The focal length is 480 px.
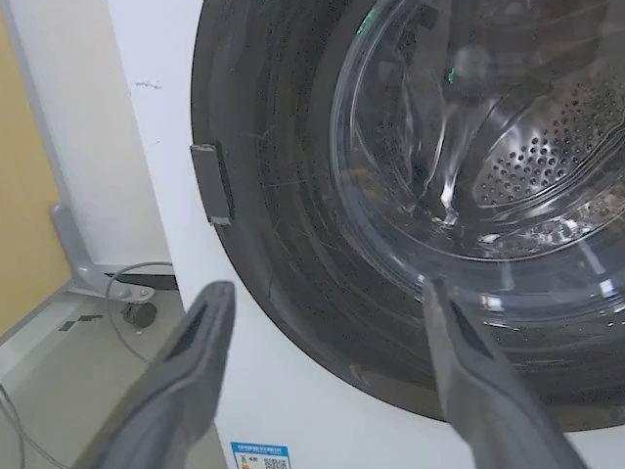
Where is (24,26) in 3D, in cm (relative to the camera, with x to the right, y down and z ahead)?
(-53.6, -38.6, 92.4)

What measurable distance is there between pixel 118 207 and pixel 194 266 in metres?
0.719

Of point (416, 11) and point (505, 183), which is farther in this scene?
point (505, 183)

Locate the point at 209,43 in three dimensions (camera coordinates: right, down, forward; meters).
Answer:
(-0.066, -0.122, 0.318)

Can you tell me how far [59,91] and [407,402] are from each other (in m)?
0.912

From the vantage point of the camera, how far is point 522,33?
346 mm

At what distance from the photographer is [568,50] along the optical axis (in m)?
0.350

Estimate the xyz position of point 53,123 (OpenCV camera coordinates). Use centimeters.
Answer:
(-52.6, -22.3, 100.2)

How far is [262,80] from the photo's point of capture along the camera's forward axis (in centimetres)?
33.6

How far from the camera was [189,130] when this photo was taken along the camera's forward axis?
0.377 m

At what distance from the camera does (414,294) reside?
0.413m

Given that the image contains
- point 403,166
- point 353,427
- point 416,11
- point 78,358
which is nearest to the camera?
point 416,11

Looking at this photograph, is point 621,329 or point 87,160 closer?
point 621,329

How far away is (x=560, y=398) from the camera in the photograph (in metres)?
0.375

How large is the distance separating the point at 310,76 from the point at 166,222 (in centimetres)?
17.5

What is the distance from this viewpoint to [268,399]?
19.48 inches

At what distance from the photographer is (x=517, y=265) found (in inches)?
16.65

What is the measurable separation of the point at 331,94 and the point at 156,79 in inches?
5.09

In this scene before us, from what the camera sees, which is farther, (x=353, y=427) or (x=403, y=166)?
(x=353, y=427)

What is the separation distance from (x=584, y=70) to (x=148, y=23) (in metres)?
0.324

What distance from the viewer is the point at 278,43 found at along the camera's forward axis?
0.326 m

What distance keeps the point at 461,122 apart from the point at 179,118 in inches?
8.79

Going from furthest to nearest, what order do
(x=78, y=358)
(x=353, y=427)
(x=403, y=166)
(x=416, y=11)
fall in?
(x=78, y=358) > (x=353, y=427) > (x=403, y=166) > (x=416, y=11)
